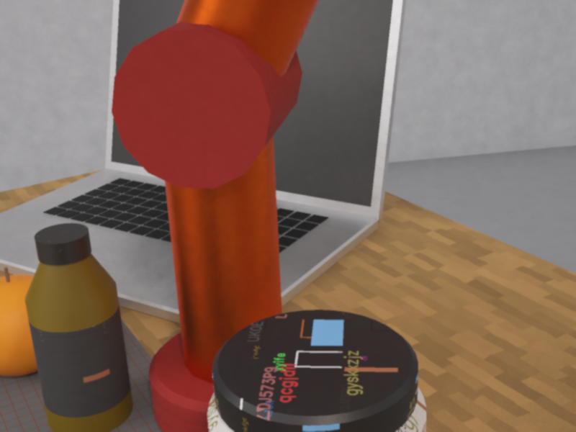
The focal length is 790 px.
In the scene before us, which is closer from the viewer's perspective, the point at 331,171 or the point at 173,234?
the point at 173,234

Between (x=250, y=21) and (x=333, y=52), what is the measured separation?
38.4 centimetres

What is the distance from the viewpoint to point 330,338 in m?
0.285

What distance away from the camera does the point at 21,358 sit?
510 mm

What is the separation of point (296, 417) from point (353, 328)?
5.6cm

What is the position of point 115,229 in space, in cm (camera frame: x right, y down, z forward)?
(-16.1, 1.2, 74.3)

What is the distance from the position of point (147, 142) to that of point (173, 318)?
9.19 inches

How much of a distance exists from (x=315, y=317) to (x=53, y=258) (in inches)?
7.82

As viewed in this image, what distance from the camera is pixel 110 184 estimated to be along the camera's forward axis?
0.858 metres

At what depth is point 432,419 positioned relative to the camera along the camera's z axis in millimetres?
478

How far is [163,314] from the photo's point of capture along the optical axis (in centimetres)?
60.0

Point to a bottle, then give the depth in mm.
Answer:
(77, 334), 446 mm

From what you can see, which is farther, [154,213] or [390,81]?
[154,213]

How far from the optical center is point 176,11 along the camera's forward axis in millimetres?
839

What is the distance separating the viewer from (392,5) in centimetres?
71.4

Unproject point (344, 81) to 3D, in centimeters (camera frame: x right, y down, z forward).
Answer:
(5.3, -12.6, 74.6)

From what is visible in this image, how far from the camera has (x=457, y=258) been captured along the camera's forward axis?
68.1 centimetres
